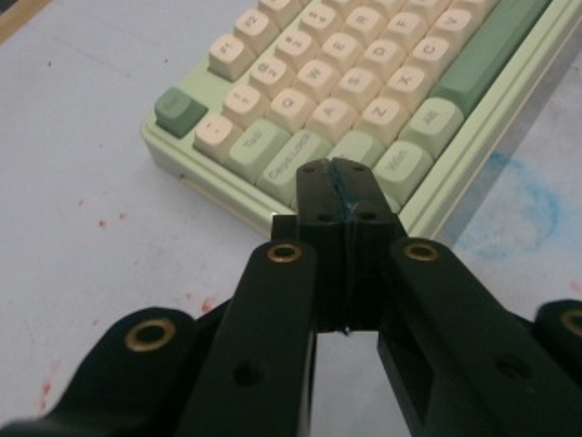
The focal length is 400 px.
Please tell me the depth of pixel [293, 326] as seen from the camera.
6.0 centimetres
Please tell me the depth of pixel [364, 363] as seen from the camera.
14.5 centimetres
Please tell me the depth of pixel [235, 361] as seen from the camera.
5.4 centimetres
Please tell me the depth of pixel [430, 221] as seen from the camera.
14.3 centimetres
Please tell me the depth of pixel [128, 68] as seen from the camera.
27.2 centimetres
Please tell me the depth of pixel [160, 159] as seen from the camera.
20.3 centimetres
